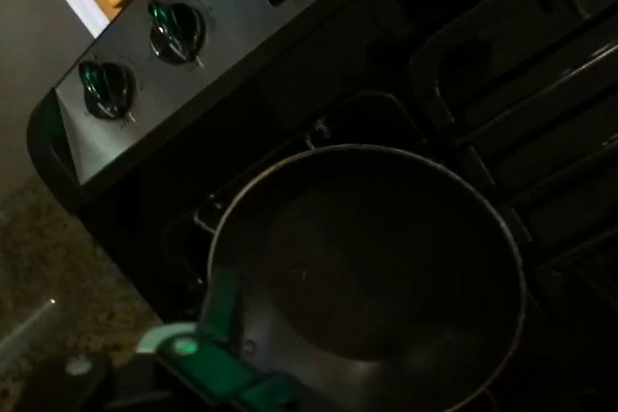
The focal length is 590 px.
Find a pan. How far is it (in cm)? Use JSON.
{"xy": [365, 246], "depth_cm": 41.5}
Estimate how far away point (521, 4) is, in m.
0.36
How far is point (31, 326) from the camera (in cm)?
58.8
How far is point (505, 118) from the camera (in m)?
0.40
